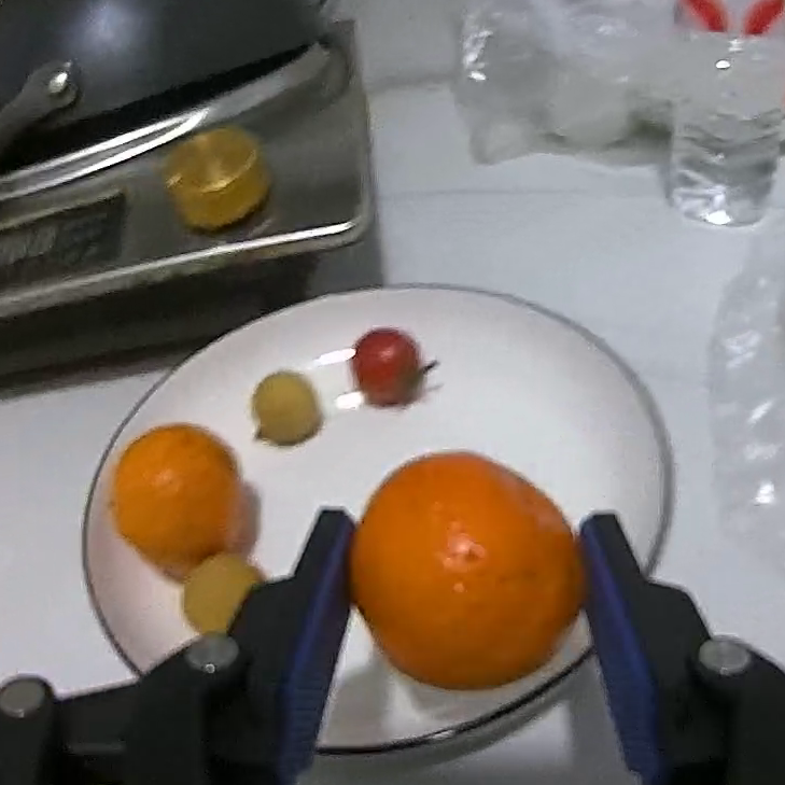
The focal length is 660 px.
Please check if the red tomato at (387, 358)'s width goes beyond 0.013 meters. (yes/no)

yes

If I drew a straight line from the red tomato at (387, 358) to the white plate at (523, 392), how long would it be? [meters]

roughly 0.049 meters

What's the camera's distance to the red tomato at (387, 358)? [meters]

roughly 0.229 meters

